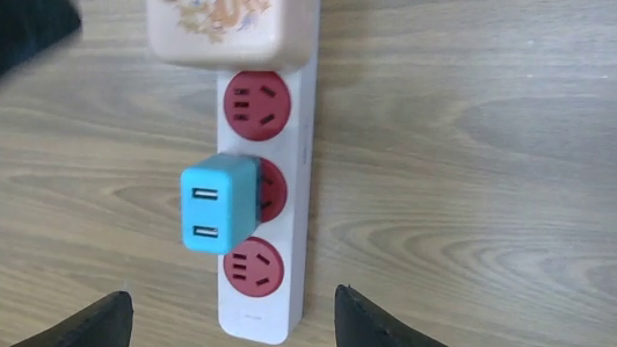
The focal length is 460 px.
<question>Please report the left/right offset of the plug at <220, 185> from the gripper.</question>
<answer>Left: 0.6 cm</answer>
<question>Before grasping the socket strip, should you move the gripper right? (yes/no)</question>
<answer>Yes</answer>
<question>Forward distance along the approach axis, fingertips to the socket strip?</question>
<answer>About 5.7 cm</answer>
